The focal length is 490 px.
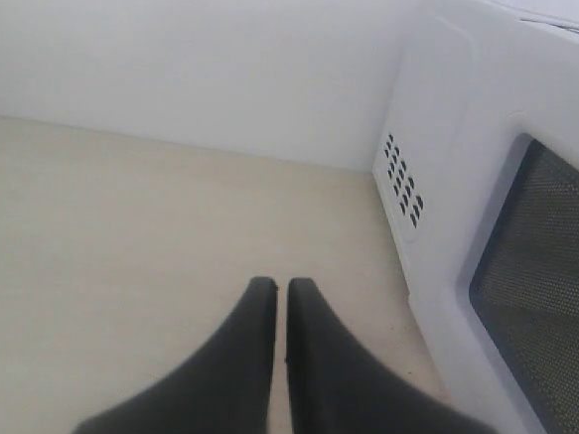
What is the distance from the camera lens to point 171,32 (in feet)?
1.947

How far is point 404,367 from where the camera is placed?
0.390m

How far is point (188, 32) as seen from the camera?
0.593 m

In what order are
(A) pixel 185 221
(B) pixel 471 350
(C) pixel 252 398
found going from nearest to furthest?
(C) pixel 252 398
(B) pixel 471 350
(A) pixel 185 221

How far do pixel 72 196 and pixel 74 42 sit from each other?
213mm

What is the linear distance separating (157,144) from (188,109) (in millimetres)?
68

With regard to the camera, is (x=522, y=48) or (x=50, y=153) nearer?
(x=522, y=48)

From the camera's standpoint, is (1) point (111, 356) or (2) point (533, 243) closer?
(2) point (533, 243)

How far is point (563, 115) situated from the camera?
25.4 centimetres

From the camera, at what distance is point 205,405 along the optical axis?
0.204 ft

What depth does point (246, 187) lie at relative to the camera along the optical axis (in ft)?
1.990

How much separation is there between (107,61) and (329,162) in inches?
12.54

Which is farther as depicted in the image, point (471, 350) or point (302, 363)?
point (471, 350)

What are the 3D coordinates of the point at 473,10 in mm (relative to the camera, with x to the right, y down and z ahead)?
(145, -164, 385)

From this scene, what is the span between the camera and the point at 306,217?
565 millimetres

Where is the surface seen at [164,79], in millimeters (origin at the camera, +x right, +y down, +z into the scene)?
(-162, -177, 629)

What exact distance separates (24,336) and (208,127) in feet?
1.235

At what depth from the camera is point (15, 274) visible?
0.415 metres

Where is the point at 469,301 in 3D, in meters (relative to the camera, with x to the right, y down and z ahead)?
(0.134, 0.063, 0.369)

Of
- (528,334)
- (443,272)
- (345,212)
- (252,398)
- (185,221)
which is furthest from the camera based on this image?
(345,212)

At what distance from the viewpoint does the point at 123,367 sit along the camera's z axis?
350 mm

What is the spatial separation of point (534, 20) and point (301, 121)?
366 mm

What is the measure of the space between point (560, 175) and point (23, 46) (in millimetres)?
623
